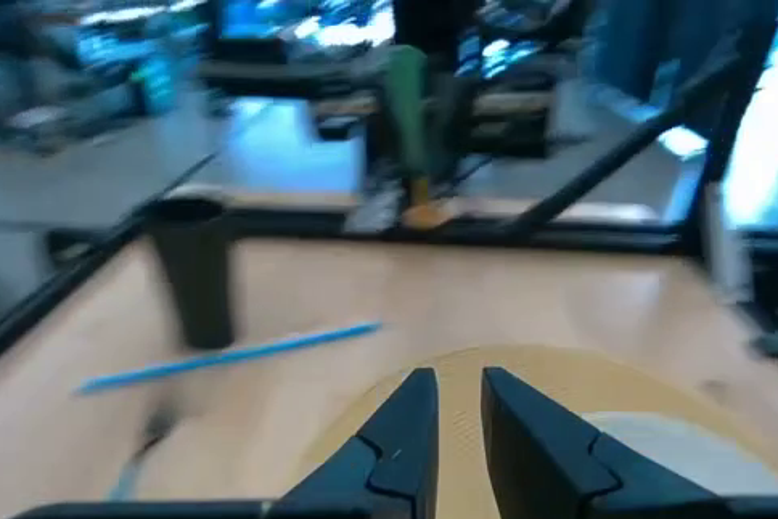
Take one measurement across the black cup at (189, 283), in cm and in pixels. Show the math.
Real size ≈ 13.4 cm
Edges: (182, 199), (195, 347)
Size in the image = √((195 - 182)² + (347 - 199)²) = 149 px
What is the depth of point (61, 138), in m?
3.855
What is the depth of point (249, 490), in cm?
35.3
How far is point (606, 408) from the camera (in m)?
0.426
